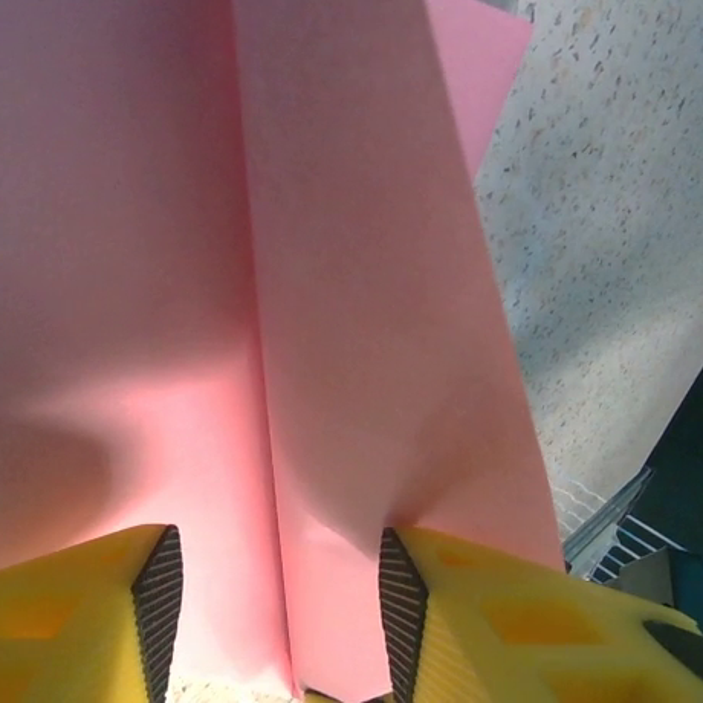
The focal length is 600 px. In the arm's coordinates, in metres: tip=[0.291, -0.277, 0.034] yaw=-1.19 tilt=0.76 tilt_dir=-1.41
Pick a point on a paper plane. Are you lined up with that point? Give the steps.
Paper plane: at (135, 275)
Where the gripper would land, going straight down: (200, 476)
Error right in the picture ≈ -0.005 m
Error up in the picture ≈ 0.042 m
Picture right, in the arm's axes = (cos(yaw), sin(yaw)) = (cos(-1.19), sin(-1.19)) = (0.372, -0.928)
Picture up, in the arm's axes = (-sin(yaw), cos(yaw)) = (0.928, 0.372)
Move = error right × picture right + error up × picture up = -0.005 × (0.372, -0.928) + 0.042 × (0.928, 0.372) = (0.037, 0.020) m
New position = tip + move = (0.291, -0.277) + (0.037, 0.020) = (0.328, -0.257) m
Length of the move = √(0.037² + 0.020²) = 0.042 m
Lined up (within 0.02 m)? 0.042 ≥ 0.02, so no
